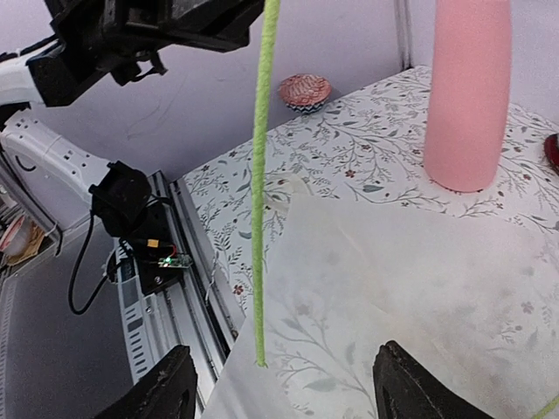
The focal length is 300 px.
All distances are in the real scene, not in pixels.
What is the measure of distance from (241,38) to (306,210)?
29.9 cm

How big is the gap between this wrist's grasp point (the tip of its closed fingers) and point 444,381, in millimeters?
245

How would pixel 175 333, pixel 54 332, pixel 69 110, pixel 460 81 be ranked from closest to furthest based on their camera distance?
pixel 460 81, pixel 175 333, pixel 54 332, pixel 69 110

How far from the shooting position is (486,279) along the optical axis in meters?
0.29

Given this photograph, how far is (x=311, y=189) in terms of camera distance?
0.47m

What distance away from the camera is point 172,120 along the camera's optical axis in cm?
58.3

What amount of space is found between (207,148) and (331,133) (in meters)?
0.28

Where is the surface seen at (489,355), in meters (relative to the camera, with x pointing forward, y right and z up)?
(0.231, 0.218, -0.154)

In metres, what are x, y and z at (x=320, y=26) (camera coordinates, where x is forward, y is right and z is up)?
(0.598, 0.091, 0.420)

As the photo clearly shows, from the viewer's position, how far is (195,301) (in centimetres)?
37.6

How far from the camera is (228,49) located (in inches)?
7.01

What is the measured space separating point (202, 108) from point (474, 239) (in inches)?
22.11

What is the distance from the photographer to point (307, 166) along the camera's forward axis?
51.2 cm

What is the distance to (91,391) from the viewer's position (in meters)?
0.30

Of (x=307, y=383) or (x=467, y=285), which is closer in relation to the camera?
(x=307, y=383)

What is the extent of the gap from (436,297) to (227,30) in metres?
0.33

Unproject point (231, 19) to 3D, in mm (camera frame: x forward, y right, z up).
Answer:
(143, -28, 106)

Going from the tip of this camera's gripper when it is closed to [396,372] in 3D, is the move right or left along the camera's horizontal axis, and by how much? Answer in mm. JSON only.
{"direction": "right", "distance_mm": 33}

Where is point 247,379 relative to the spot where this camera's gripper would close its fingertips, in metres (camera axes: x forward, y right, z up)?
(0.193, -0.037, -0.134)

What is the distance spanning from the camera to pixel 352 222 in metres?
0.40

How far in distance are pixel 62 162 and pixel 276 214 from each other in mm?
325

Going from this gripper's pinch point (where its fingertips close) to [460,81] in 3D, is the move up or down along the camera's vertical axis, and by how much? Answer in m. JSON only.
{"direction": "up", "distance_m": 0.198}

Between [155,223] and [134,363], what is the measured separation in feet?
0.70

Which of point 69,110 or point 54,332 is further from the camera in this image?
point 69,110

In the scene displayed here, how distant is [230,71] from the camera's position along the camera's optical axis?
1.898 ft

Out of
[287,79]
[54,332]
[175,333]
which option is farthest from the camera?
[287,79]
